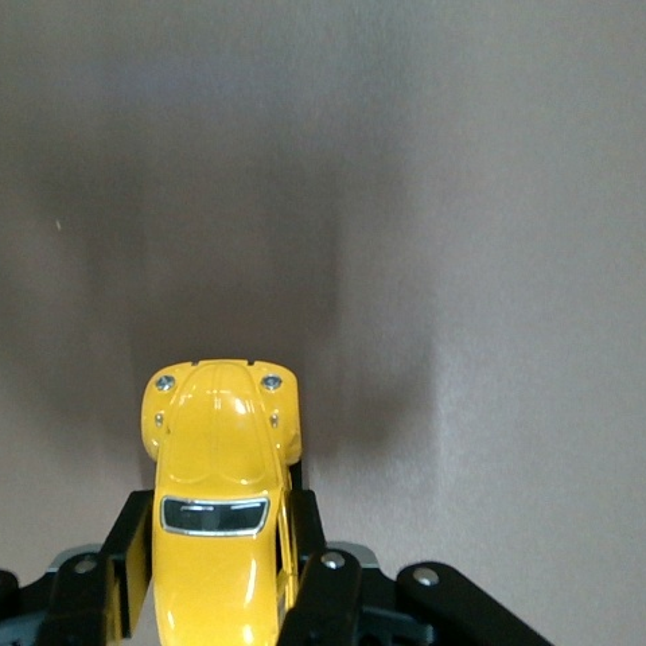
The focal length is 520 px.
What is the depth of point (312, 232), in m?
0.155
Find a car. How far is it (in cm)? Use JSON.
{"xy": [220, 417], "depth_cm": 14.2}
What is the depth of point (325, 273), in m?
0.156
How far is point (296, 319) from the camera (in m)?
0.159
